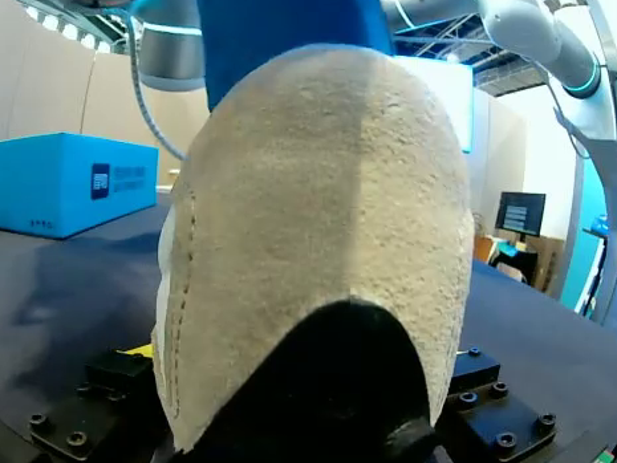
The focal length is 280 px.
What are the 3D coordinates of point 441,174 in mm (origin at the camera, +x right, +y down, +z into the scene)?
(34, -14, 65)

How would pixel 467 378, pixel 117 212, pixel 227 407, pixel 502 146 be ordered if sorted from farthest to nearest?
pixel 502 146
pixel 117 212
pixel 467 378
pixel 227 407

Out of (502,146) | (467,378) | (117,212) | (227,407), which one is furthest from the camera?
(502,146)

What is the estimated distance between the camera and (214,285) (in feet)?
0.185

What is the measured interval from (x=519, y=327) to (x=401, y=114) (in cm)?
24.7

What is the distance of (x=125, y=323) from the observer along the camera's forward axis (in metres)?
0.147

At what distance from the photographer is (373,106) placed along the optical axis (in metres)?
0.061

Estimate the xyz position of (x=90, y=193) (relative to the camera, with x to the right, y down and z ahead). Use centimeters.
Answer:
(-32.1, -5.7, 32.2)

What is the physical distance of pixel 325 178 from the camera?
5.8cm

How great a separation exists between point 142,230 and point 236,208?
0.394 m

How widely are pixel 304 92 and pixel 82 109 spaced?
8.610 ft

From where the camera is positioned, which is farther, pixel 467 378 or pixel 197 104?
pixel 197 104

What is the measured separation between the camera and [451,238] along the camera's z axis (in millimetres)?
65

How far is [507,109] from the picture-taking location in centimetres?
209.6

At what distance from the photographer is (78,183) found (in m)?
0.288

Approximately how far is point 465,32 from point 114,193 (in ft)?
18.105

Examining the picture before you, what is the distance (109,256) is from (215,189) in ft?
0.893

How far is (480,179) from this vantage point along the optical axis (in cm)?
211.6

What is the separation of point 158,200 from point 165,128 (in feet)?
6.492

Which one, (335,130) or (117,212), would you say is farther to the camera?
(117,212)

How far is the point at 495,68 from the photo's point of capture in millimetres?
3485

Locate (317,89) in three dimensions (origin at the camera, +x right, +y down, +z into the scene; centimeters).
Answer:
(0.2, -3.3, 6.0)

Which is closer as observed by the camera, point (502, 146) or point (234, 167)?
point (234, 167)
